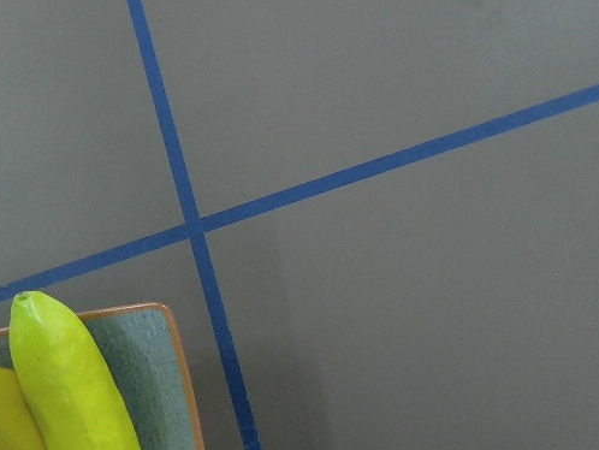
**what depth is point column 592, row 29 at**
14.0 in, roughly.

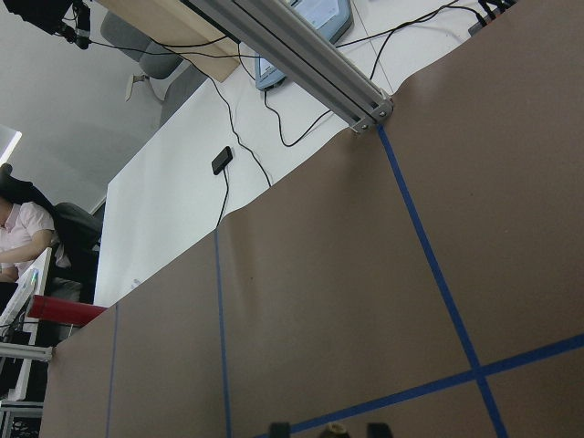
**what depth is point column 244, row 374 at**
26.3 in, roughly.

